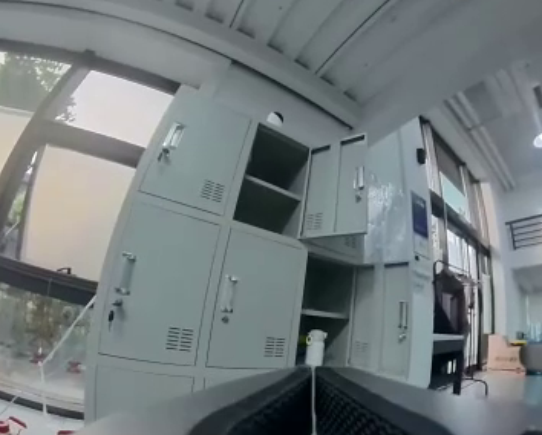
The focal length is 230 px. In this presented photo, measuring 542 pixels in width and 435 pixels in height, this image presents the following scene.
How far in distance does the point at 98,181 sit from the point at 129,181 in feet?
0.617

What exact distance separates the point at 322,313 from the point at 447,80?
1649mm

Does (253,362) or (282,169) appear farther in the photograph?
(282,169)

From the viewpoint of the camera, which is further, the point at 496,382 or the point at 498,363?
the point at 498,363

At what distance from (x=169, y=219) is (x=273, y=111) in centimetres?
123.1

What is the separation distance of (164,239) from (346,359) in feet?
2.554

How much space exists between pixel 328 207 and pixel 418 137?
2.649 meters

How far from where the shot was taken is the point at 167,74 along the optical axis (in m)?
1.608

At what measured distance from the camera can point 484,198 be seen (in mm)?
4228

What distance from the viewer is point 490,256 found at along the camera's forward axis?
3620 millimetres

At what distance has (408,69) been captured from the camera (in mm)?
1463

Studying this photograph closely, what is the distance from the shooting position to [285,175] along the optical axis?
114.0cm

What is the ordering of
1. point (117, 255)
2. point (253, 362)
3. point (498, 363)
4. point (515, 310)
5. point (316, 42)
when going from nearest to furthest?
point (117, 255), point (253, 362), point (316, 42), point (498, 363), point (515, 310)

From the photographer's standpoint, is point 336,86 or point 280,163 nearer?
point 280,163

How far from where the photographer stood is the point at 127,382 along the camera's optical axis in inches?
18.77

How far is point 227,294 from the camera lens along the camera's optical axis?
2.182 feet

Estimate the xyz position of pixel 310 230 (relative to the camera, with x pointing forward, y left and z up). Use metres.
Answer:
(0.829, -0.141, -0.046)

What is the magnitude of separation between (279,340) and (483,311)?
15.007 feet

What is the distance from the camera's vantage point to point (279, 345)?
678 mm

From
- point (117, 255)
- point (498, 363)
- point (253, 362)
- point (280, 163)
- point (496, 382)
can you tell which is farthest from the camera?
point (498, 363)

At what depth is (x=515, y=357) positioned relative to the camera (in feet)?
6.912

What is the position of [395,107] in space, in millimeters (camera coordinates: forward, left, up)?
(1530, -902, 856)

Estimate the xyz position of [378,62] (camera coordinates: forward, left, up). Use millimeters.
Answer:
(1497, -763, 1209)
